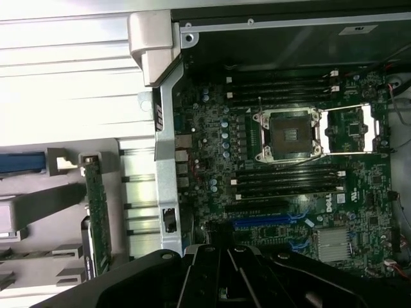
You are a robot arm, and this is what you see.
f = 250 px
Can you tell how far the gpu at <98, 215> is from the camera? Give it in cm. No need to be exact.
31 cm

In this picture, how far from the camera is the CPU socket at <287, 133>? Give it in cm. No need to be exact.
35 cm

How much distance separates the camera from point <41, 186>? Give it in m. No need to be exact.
0.36 m

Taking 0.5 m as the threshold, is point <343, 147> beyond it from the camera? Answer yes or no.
no

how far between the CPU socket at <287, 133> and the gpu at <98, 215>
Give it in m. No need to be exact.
0.27 m

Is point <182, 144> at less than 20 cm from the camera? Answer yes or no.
no

